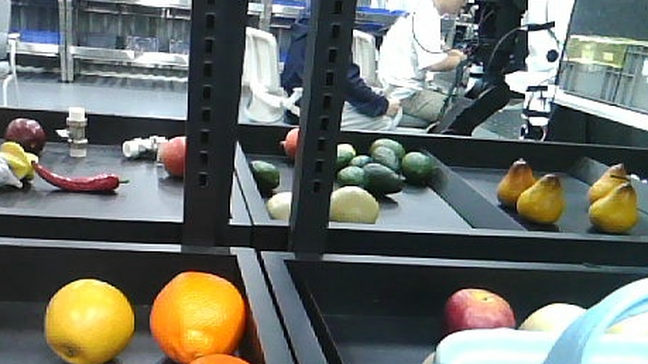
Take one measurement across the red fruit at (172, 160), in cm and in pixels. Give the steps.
Physical span ~ 7.0 cm
Endpoints: (172, 138), (172, 175)
Span in pixels = 175 - 138 = 37 px
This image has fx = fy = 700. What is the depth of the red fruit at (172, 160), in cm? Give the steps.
Depth = focal length * physical span / span in pixels = 700 * 7.0 / 37 = 132.4 cm
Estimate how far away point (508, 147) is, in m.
1.63
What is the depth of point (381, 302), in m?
0.84
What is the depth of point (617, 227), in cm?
123.6
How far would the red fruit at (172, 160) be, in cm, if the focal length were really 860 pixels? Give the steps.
Depth = focal length * physical span / span in pixels = 860 * 7.0 / 37 = 162.7 cm
